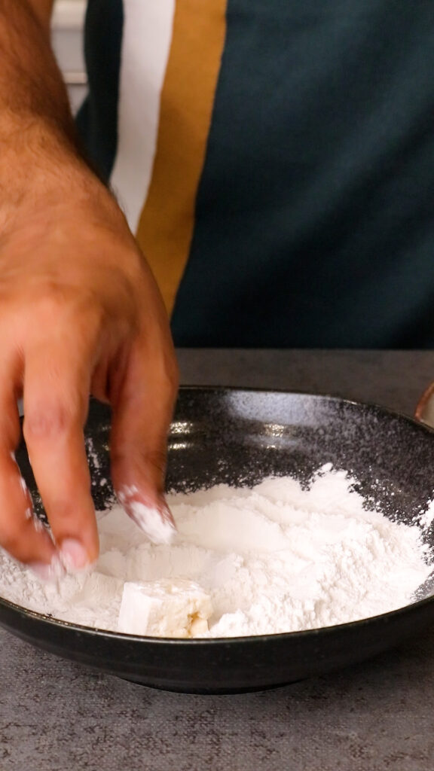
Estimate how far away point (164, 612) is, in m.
0.646
